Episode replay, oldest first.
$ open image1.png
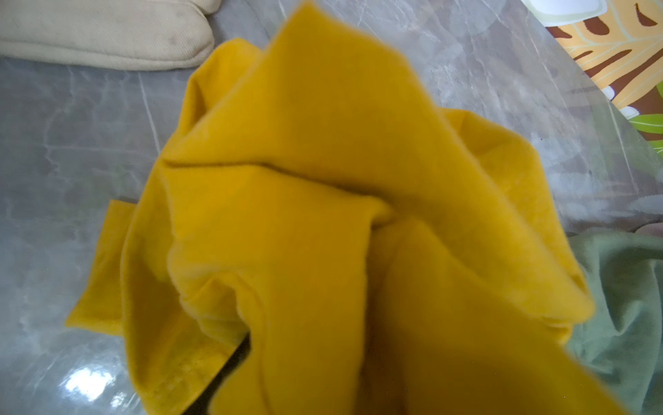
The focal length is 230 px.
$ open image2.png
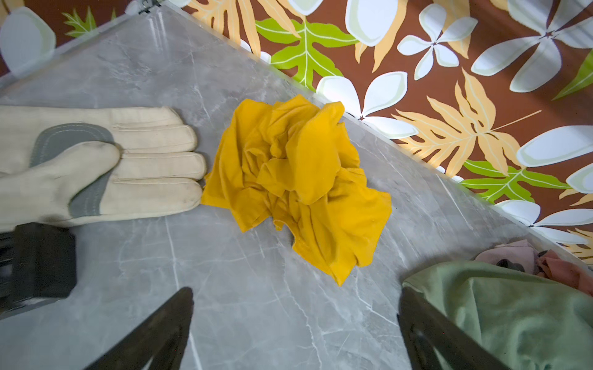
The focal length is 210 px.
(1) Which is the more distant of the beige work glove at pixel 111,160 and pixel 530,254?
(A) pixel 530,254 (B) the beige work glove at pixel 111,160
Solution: (A) pixel 530,254
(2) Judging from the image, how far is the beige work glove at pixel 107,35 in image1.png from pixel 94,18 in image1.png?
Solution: 0.4 inches.
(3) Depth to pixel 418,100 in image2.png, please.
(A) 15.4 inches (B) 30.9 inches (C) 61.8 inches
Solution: (A) 15.4 inches
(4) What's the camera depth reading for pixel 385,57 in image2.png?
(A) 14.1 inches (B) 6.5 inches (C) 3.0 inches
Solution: (A) 14.1 inches
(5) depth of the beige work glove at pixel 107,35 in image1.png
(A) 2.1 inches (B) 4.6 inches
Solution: (B) 4.6 inches
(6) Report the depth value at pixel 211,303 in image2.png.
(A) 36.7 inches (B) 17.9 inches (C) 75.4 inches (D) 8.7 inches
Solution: (D) 8.7 inches
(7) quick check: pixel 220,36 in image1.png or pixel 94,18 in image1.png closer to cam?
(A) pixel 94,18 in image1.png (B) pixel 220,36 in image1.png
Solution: (A) pixel 94,18 in image1.png
